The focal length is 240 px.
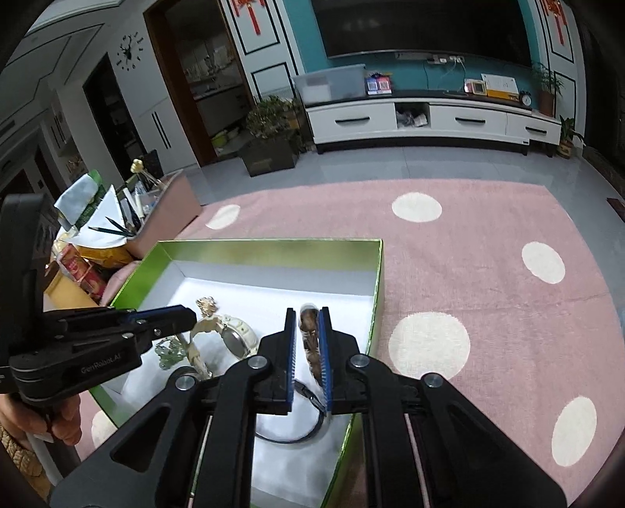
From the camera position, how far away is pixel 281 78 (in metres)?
1.53

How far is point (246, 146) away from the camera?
160.2cm

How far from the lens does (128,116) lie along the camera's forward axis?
2.02 meters

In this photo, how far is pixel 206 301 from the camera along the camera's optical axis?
25.6 centimetres

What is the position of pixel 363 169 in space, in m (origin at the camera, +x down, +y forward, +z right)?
(-0.514, 1.377, 0.328)

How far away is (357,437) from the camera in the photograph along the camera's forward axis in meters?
0.10

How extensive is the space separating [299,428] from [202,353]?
0.424 feet

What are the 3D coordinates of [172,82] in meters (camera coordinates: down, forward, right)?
(-1.761, 1.691, -1.408)

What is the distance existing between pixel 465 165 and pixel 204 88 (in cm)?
375.0

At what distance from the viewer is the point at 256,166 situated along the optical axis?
5.402 ft

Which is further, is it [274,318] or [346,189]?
[346,189]

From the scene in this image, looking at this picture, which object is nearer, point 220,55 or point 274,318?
point 274,318

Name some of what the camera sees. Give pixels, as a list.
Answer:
- brown bead bracelet [311,336]

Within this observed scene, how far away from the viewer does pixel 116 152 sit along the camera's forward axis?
2577 millimetres

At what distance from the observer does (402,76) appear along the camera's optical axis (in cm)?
132.8

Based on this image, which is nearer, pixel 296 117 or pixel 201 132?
pixel 296 117

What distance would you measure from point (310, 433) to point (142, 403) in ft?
0.64

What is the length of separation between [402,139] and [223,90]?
8.790 ft
